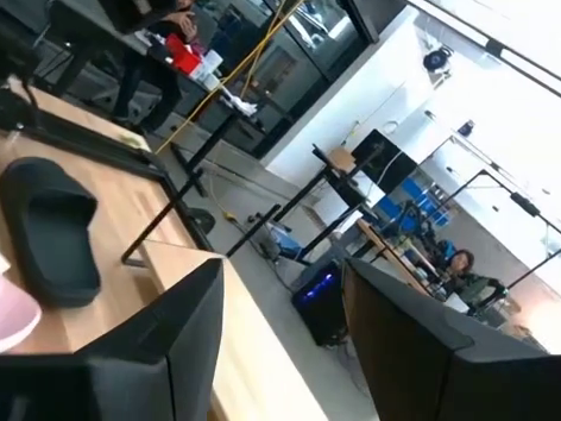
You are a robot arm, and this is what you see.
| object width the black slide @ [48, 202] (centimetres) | 10 |
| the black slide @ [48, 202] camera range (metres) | 0.45 |
